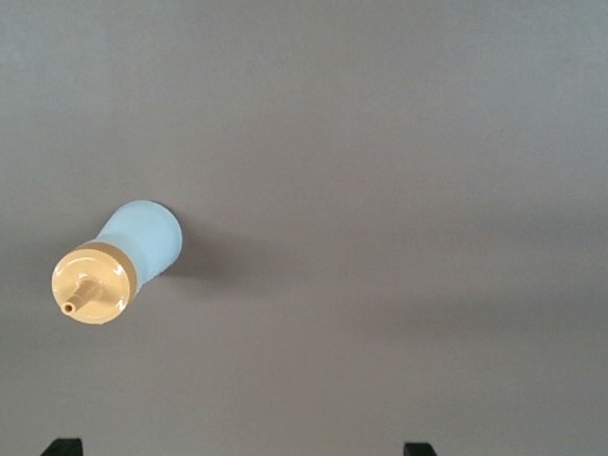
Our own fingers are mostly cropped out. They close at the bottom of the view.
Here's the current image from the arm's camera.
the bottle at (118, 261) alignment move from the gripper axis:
Left by 3.9 inches / up by 1.3 inches
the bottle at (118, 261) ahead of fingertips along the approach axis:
8.2 inches
